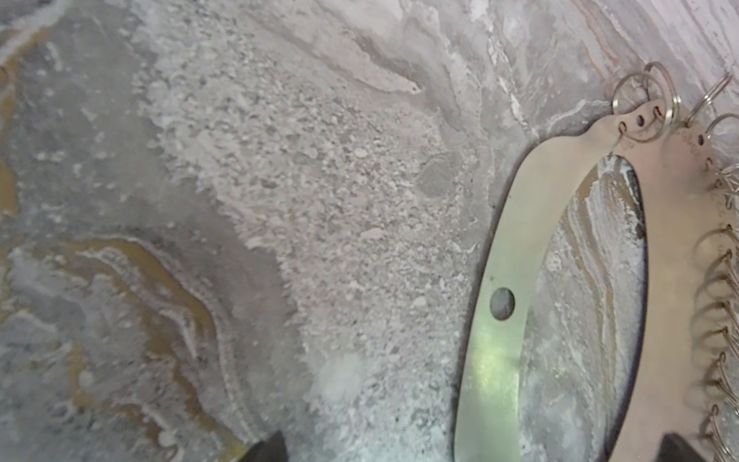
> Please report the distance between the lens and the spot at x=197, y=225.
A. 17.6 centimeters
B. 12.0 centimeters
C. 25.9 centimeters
B.
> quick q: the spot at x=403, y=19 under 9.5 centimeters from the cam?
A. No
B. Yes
A.
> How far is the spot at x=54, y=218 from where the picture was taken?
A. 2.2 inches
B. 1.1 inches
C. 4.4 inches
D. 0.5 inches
C.
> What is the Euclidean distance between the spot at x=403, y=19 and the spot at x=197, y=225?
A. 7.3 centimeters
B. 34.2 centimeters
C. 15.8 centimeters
A.
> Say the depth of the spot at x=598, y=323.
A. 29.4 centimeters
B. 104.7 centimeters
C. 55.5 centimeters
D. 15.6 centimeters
D.
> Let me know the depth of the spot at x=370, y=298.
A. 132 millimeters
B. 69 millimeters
A.
